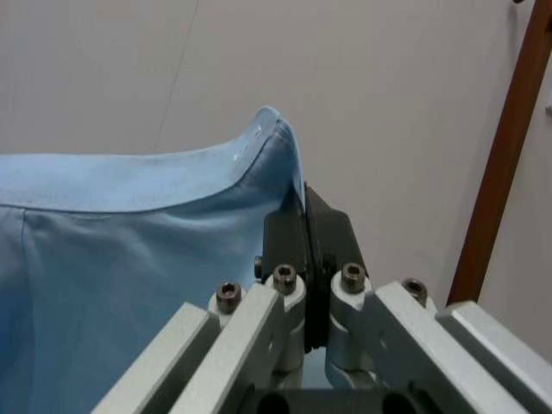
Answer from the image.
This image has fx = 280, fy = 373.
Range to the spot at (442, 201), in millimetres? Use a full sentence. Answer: The spot at (442, 201) sits 639 millimetres from the camera.
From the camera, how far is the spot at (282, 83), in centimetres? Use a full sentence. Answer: The camera is separated from the spot at (282, 83) by 62.6 centimetres.
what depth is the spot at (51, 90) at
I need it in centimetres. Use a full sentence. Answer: The distance from the camera to the spot at (51, 90) is 59.5 centimetres.
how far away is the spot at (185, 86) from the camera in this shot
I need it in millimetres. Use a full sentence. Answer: In this image, the depth of the spot at (185, 86) is roughly 609 millimetres.
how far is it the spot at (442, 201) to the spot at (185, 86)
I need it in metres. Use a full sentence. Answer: The 3D distance between the spot at (442, 201) and the spot at (185, 86) comes to 0.610 metres.
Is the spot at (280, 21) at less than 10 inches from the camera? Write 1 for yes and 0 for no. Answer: 0
